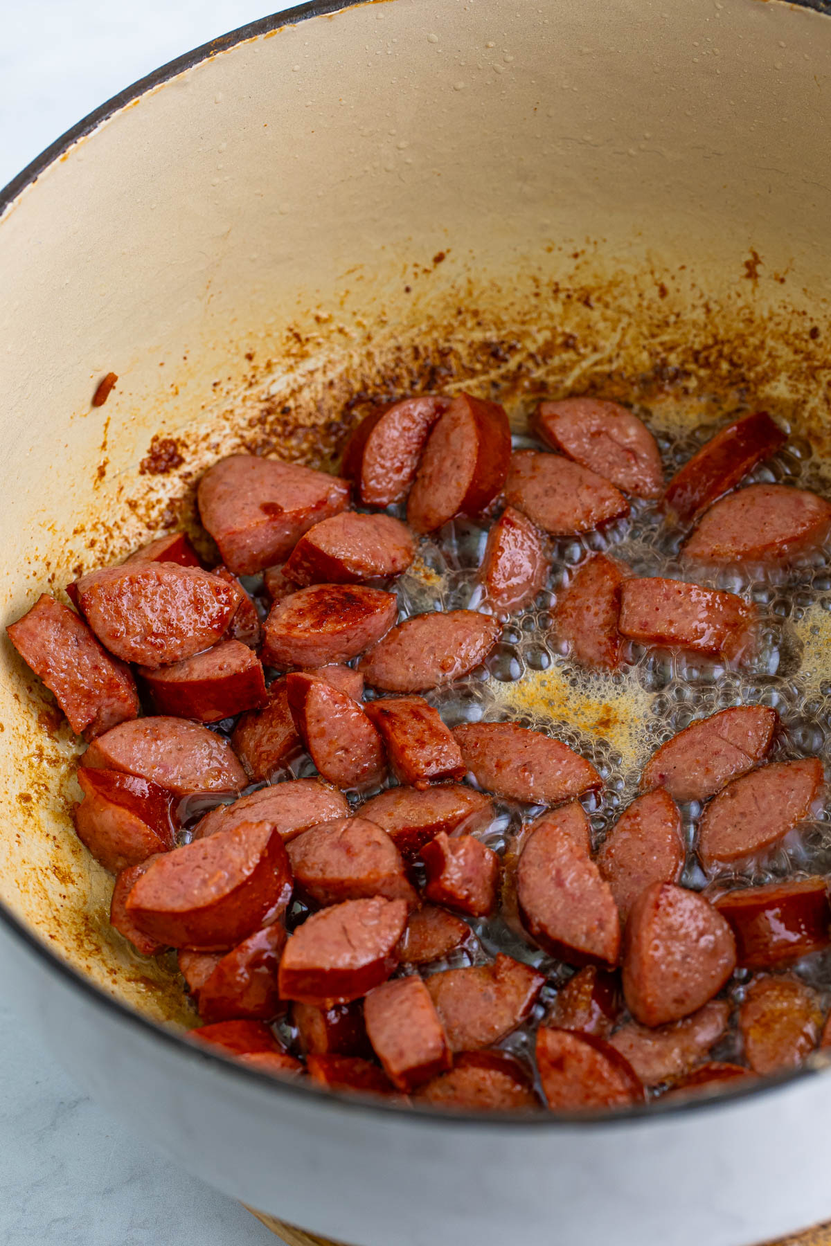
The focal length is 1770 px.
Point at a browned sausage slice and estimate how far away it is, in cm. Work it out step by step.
Location: (213, 889)
Edges: (133, 922), (287, 858)
Span in pixels = √((287 − 133)² + (922 − 858)²) = 167 px
Real span ≈ 3.8 cm
Distance from the camera = focal length × real span / span in pixels = 1770 × 3.8 / 167 = 40.3 cm
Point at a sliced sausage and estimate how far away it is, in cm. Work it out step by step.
Location: (156, 610)
Edges: (79, 606), (233, 613)
Span in pixels = √((233 − 79)² + (613 − 606)²) = 154 px
Real span ≈ 3.9 cm
Distance from the camera = focal length × real span / span in pixels = 1770 × 3.9 / 154 = 44.8 cm
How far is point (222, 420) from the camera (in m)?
0.498
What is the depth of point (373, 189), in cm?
48.1
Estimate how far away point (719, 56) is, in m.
0.449
